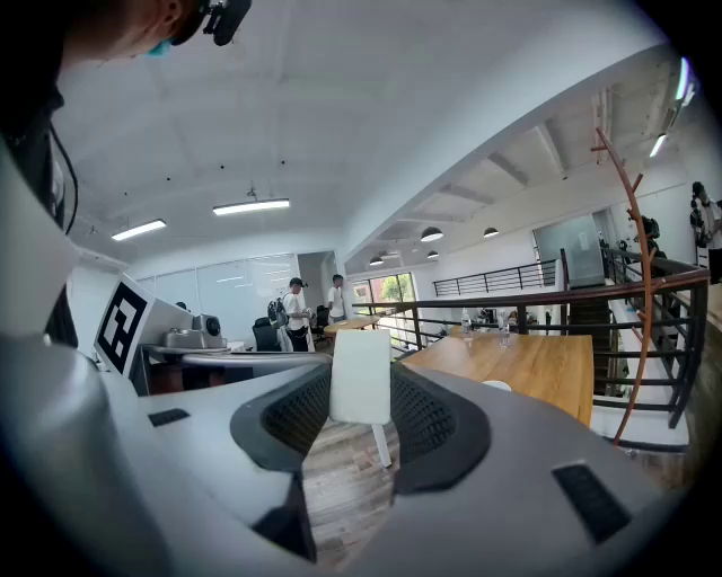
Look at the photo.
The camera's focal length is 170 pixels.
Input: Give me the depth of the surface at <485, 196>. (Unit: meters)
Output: 4.328 m
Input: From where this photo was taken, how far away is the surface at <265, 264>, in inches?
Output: 127.3 in
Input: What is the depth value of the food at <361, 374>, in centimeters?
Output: 8.9 cm
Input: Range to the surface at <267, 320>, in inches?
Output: 115.9 in
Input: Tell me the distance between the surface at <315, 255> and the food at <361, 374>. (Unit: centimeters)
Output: 403.0 cm
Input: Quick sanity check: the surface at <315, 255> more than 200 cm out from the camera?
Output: yes
